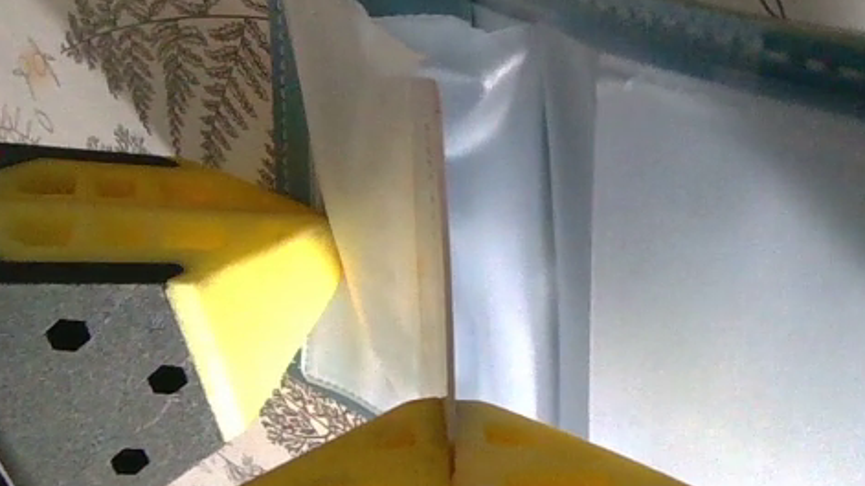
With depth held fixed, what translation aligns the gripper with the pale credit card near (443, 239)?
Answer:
0 millimetres to the left and 13 millimetres up in the tool frame.
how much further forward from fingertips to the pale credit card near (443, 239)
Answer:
29 millimetres.
